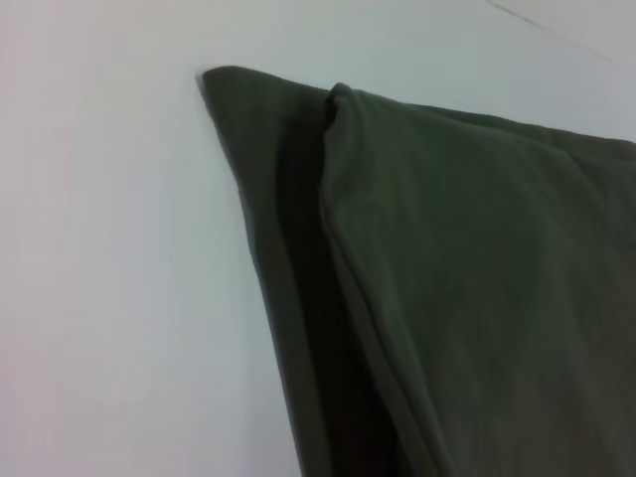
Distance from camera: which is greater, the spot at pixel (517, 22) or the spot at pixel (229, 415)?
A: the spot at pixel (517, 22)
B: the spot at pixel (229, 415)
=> A
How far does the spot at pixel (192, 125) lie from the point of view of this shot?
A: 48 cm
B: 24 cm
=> B
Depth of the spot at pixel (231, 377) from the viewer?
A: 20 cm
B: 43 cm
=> A
